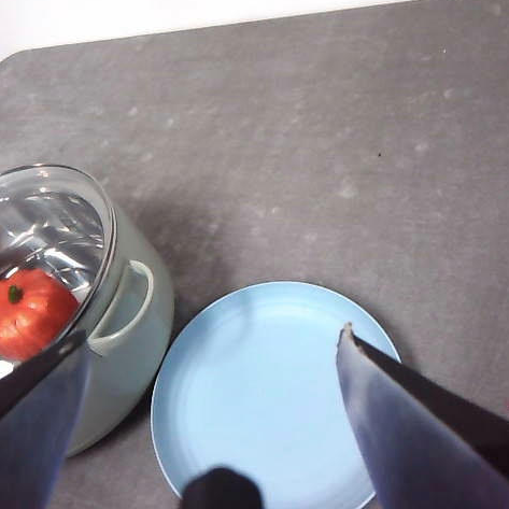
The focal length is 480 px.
1. how much to nudge the hand left or right for the blue plate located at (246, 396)
Round it.
0.03 metres right
2. What is the fingertip distance to the lid? Round it.
0.39 metres
3. Tool tip moves 0.2 metres along its heading. Still short of the pumpkin afterwards? (Y/N)
Y
4. Relative to the gripper, how far over to the left or right is the pumpkin? Round it.
0.15 metres left
5. how far ahead along the gripper direction is the blue plate
Round it.
0.21 metres
